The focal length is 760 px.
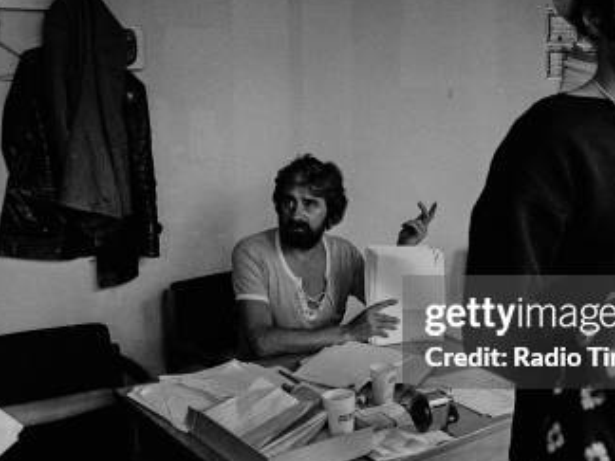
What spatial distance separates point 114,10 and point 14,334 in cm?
136

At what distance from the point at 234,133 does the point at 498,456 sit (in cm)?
201

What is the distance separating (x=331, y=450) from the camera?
5.21 feet

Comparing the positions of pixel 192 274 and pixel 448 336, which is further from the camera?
pixel 192 274

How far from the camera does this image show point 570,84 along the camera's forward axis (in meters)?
4.92

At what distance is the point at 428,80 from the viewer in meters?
4.08

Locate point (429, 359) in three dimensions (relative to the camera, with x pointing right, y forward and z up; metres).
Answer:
(0.35, 2.18, -0.37)

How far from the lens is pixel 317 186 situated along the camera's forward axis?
265 cm

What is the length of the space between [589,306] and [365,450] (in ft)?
2.03

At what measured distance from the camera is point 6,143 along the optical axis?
2.88m

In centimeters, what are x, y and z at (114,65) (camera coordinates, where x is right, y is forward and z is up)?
(-75, 292, 64)

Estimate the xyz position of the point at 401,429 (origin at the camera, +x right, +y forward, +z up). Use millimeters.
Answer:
(214, 1744, -453)

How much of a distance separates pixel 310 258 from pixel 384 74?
1522mm

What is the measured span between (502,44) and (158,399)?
3325 mm

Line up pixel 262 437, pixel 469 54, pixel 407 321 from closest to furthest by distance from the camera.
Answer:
pixel 262 437, pixel 407 321, pixel 469 54

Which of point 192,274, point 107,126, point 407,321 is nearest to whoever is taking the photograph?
point 407,321

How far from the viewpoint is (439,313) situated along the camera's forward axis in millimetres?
2340

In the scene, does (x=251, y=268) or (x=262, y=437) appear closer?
(x=262, y=437)

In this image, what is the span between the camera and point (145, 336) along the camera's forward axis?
3.30 meters

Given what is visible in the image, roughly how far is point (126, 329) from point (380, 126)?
1647 millimetres

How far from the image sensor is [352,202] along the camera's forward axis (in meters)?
3.85

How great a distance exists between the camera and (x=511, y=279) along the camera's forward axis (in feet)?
4.21
